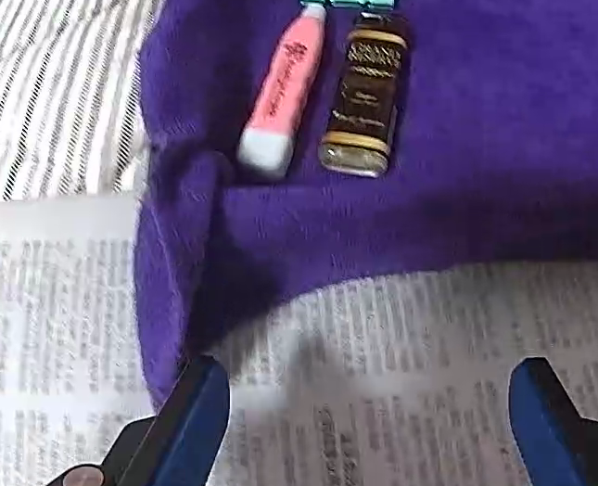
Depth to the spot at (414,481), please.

Close to 14.2 centimetres.

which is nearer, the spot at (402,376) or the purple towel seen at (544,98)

The spot at (402,376) is closer to the camera.

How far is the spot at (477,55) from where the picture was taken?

Close to 21.9 centimetres.

